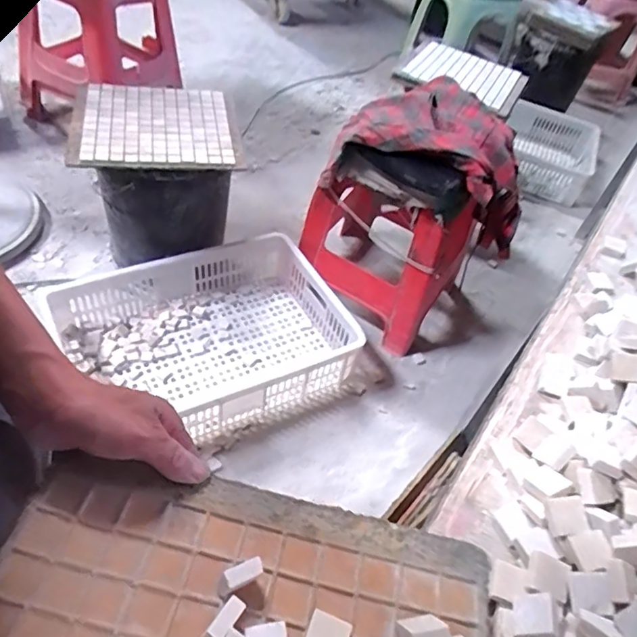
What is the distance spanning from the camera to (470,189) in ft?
3.553

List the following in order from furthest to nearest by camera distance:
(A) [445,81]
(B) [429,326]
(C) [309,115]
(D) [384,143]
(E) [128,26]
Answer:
(C) [309,115] → (E) [128,26] → (B) [429,326] → (A) [445,81] → (D) [384,143]

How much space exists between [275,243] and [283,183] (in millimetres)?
476

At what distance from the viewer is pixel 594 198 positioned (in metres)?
1.975

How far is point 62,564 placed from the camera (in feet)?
1.137

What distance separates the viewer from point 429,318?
149.8cm

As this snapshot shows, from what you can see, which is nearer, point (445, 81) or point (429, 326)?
point (445, 81)

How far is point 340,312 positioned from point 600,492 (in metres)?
0.861

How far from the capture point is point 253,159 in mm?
1961

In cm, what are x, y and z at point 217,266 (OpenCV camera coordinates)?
(-25.8, -13.2, 138.6)

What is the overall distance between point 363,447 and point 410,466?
10.8 cm

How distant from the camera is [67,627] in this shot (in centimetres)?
32.4

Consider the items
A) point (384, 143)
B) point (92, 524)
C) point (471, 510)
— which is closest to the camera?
point (92, 524)

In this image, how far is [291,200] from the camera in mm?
1713

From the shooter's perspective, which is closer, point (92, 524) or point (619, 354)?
point (92, 524)

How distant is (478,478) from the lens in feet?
1.469

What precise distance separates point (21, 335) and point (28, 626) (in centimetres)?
17.6

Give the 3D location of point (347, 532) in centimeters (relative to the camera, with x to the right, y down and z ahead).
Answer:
(2.1, 15.4, 39.1)

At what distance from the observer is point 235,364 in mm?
1252

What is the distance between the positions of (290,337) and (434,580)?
97.9cm

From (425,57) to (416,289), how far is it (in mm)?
958

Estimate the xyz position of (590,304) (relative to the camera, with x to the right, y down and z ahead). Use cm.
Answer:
(29.8, -1.5, 59.7)

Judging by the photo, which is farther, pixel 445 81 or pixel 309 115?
pixel 309 115
